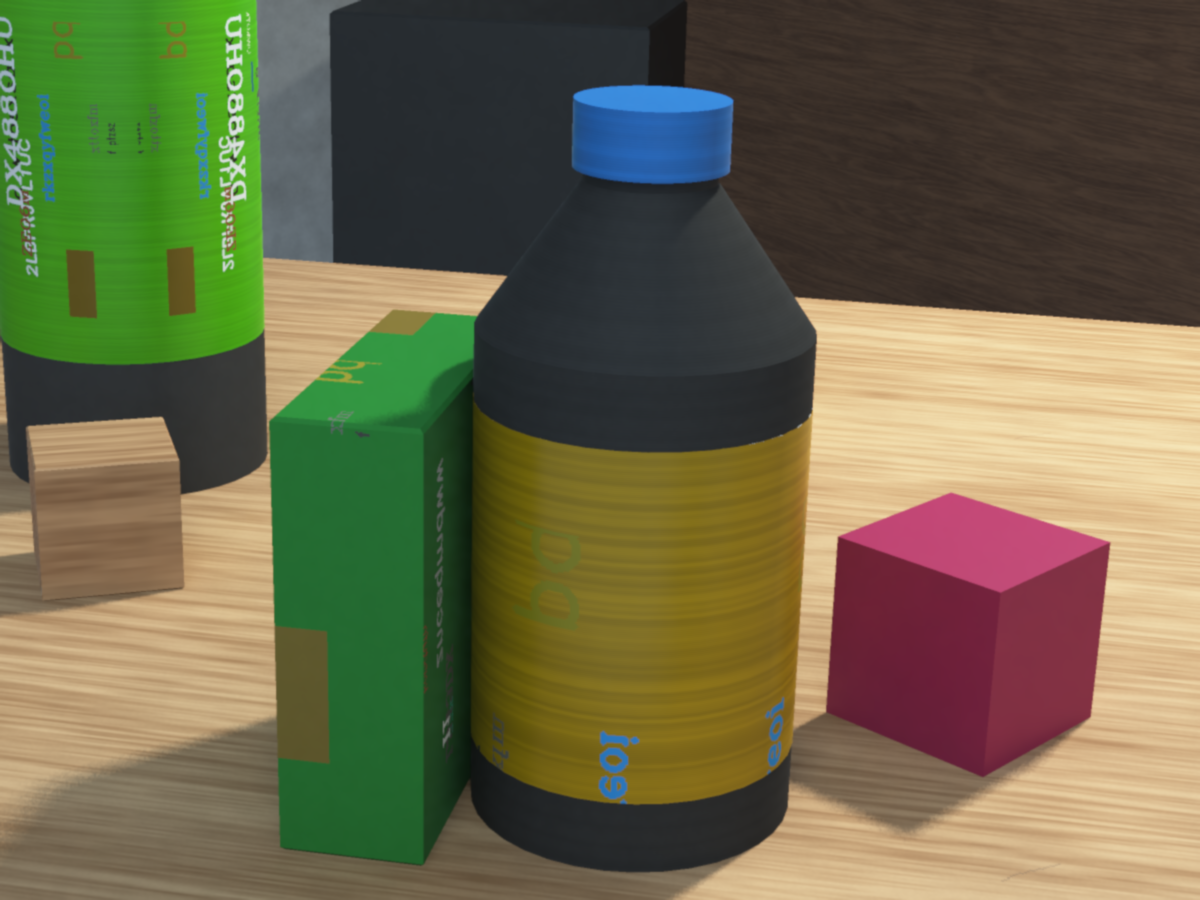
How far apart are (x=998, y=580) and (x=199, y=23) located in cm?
26.8

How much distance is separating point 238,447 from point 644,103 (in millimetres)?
259

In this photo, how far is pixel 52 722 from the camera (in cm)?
46.3

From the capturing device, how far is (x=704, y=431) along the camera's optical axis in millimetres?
381

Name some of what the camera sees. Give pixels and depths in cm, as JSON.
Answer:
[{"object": "cube", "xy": [105, 508], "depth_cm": 52.3}, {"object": "box", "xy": [375, 592], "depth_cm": 39.1}]

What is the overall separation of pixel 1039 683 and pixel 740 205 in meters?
3.356

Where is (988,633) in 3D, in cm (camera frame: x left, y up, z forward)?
(-8.2, -3.9, 44.0)

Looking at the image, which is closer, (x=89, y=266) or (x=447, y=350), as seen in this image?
(x=447, y=350)

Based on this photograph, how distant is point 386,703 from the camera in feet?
1.304

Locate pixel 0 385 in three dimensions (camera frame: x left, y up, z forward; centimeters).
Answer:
(19.9, 2.1, 69.4)

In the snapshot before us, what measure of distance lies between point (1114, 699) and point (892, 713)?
0.060 m

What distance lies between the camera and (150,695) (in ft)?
1.564

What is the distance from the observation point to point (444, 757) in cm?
41.7

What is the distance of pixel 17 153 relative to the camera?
57.2 cm

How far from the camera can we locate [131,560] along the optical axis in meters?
0.529

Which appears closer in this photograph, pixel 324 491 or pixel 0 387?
pixel 324 491

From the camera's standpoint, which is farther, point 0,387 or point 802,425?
point 0,387

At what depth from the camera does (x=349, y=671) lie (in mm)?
397
